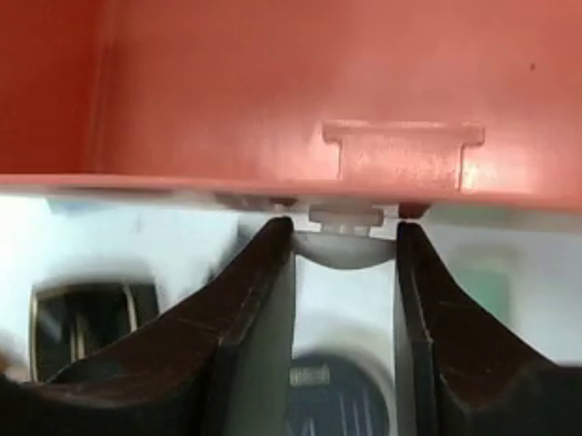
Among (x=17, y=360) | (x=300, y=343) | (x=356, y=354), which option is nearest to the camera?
(x=300, y=343)

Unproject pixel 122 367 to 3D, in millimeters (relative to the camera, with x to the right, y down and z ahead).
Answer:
(-17, 15, 79)

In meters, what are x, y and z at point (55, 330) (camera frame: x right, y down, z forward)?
(-0.116, 0.055, 0.386)

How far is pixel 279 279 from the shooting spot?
114 mm

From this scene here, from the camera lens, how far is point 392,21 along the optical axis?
16.5 cm

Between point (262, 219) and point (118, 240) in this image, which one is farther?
point (118, 240)

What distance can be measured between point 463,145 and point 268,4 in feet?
0.195

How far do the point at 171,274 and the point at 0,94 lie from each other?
0.215m

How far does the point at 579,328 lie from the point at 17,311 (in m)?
0.291

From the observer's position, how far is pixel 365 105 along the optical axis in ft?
0.555

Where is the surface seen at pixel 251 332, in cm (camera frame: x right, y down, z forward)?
(-0.5, 1.4, 9.2)

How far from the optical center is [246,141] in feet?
0.592

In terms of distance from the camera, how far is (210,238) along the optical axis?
372 millimetres

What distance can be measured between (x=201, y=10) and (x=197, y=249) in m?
0.203

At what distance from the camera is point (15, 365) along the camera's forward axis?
0.418 metres

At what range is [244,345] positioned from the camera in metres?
0.088

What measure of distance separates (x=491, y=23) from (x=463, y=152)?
0.029m

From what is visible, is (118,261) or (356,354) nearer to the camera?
(356,354)

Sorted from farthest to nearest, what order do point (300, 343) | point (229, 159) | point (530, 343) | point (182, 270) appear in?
1. point (182, 270)
2. point (530, 343)
3. point (229, 159)
4. point (300, 343)

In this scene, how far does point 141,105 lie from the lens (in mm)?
193

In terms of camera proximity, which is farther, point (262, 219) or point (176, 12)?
point (262, 219)

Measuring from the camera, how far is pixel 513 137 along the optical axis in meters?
0.156

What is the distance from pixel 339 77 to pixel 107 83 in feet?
0.212
